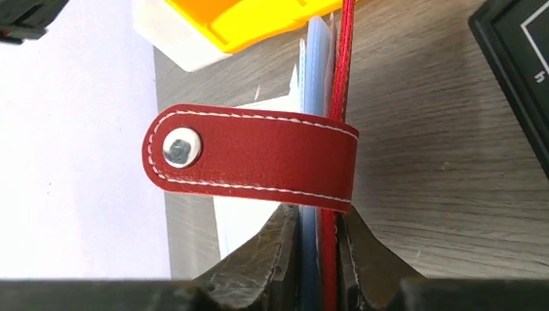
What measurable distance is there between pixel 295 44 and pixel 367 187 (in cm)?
12.3

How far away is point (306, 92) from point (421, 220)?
0.372ft

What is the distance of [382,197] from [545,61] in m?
0.12

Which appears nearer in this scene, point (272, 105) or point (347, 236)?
point (347, 236)

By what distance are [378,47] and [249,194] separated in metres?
0.15

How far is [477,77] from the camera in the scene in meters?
0.17

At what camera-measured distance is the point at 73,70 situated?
2.530 feet

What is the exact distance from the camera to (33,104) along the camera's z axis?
2.444 ft

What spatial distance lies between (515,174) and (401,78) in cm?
7.8

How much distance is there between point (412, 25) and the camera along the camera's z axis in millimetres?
197

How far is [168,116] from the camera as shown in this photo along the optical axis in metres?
0.10

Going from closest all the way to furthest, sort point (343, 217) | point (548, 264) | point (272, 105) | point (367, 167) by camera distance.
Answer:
point (343, 217) → point (548, 264) → point (367, 167) → point (272, 105)

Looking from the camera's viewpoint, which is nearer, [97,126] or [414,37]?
[414,37]

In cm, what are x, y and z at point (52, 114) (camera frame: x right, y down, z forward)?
(-36.9, -6.8, 75.6)

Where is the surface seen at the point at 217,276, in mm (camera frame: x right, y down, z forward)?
(-11, 23, 82)

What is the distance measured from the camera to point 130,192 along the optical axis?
0.80m

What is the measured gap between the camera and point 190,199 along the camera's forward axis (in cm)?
59.5

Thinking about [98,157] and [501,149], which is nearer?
[501,149]

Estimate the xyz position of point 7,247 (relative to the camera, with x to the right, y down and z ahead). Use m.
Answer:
(-0.424, 0.147, 0.725)

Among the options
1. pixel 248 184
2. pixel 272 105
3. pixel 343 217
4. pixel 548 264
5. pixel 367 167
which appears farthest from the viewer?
pixel 272 105

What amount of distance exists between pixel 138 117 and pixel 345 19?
0.74 m

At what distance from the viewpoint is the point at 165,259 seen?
2.703 ft

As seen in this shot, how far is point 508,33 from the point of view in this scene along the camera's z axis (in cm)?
13.2
